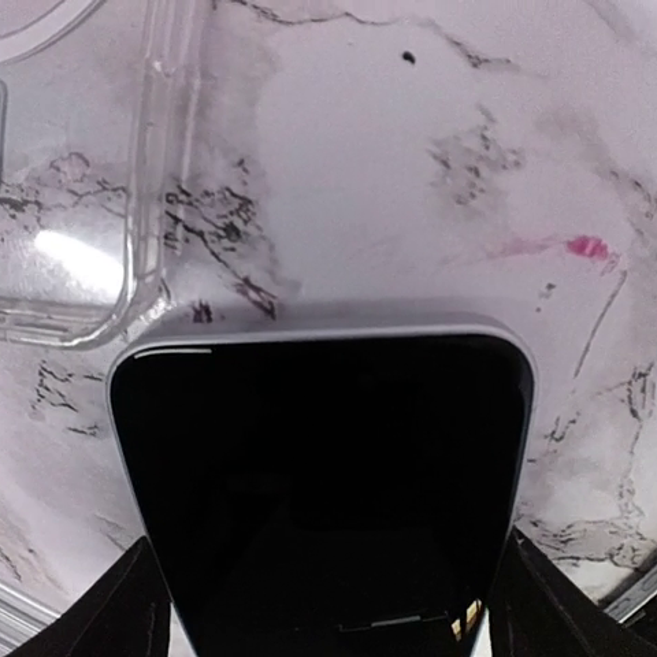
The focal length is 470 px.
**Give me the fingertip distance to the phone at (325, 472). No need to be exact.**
3 cm.

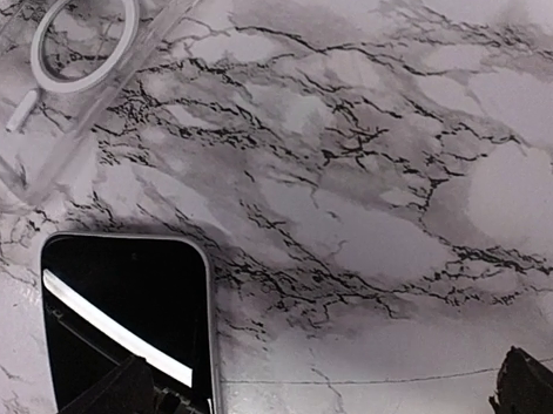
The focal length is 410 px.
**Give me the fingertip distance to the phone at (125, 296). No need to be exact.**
8 cm.

